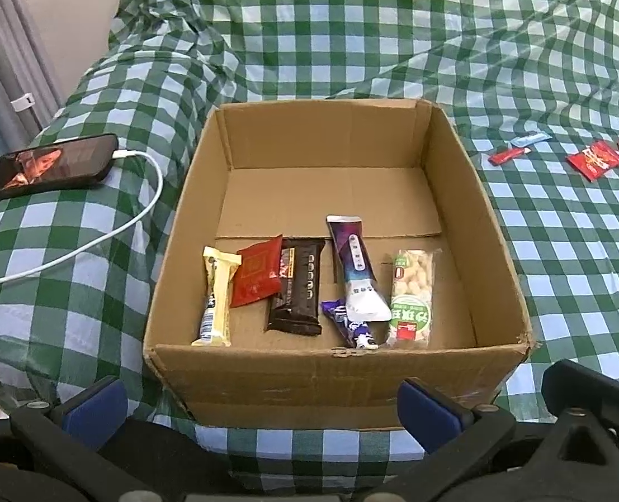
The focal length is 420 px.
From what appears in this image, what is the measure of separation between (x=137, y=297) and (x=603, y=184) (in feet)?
2.312

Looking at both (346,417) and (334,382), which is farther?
(346,417)

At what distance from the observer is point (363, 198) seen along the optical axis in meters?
0.516

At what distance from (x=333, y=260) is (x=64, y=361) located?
0.289 m

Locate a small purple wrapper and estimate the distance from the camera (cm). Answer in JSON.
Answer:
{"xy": [346, 326], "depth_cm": 36.3}

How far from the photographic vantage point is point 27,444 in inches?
2.67

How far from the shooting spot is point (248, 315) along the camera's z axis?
1.317 feet

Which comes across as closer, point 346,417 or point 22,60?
point 346,417

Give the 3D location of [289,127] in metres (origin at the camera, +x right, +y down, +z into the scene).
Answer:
(-0.023, -0.158, 0.514)

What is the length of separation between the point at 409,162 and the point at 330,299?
9.62 inches

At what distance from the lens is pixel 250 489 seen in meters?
0.363

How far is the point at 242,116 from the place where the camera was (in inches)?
19.71

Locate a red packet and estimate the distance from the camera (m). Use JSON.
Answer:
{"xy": [256, 277], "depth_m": 0.413}

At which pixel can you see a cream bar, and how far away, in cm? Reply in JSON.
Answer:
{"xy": [215, 298], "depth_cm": 38.2}

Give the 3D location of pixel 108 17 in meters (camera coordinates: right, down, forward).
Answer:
(-0.465, -0.579, 0.805)

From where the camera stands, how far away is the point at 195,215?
1.335 ft

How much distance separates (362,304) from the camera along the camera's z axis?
0.376 meters

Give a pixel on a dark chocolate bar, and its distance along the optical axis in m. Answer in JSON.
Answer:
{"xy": [297, 287], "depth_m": 0.406}

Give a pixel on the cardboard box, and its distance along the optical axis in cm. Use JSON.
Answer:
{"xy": [332, 387], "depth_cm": 29.6}

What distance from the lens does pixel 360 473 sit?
34.4 cm

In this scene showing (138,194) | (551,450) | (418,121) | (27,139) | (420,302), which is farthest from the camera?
(27,139)

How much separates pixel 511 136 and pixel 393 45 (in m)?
0.261

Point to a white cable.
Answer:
[92, 244]
